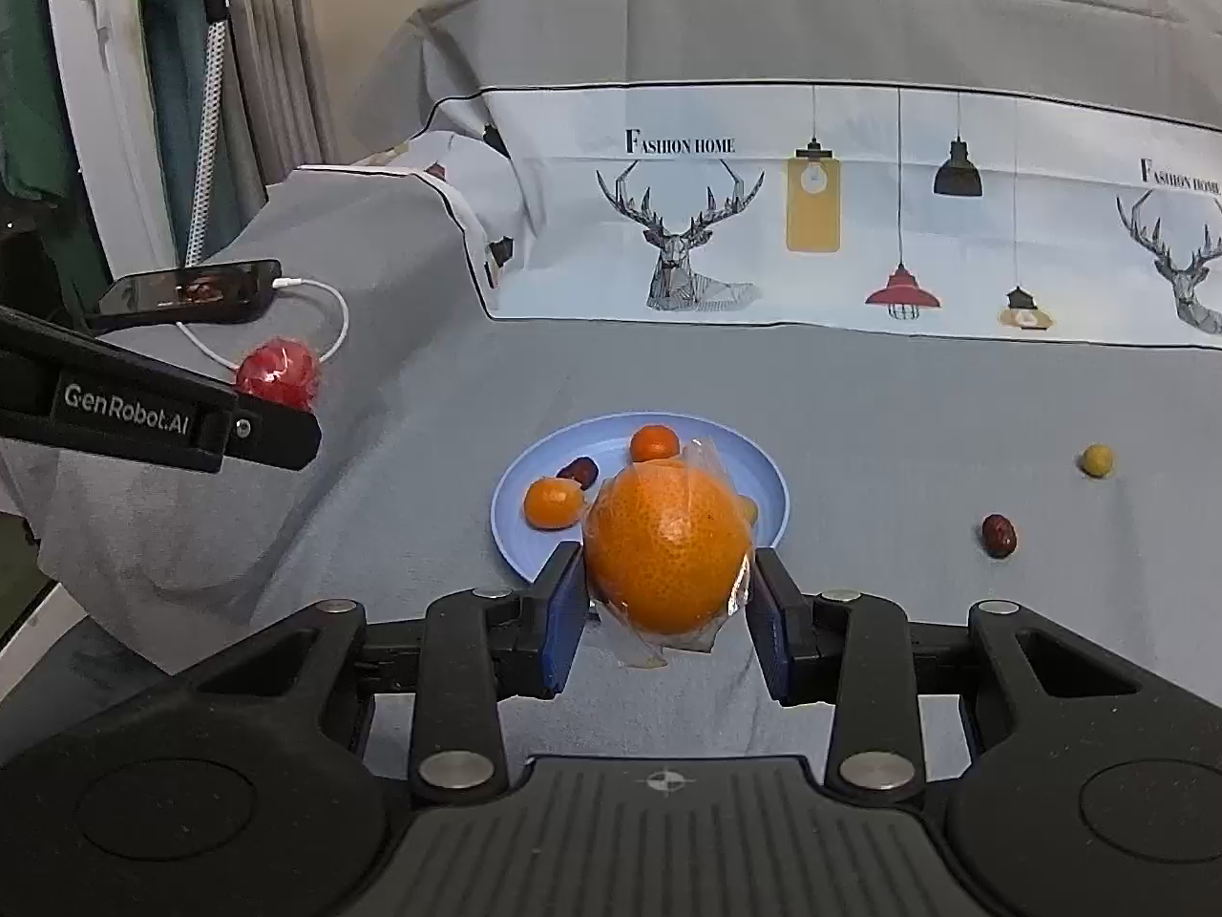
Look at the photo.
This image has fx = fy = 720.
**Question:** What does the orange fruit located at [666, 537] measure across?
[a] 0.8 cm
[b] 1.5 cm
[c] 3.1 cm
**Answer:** c

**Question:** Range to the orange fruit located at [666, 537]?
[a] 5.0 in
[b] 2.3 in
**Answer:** a

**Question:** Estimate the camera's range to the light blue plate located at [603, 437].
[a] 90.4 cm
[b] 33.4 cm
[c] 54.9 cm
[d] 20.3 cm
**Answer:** c

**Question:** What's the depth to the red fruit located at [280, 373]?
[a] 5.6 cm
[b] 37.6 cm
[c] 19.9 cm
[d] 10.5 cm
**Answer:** c

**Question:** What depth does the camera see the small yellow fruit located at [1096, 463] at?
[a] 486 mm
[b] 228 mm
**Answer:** a

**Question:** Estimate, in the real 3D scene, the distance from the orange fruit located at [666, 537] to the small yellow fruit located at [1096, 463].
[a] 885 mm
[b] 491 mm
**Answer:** b

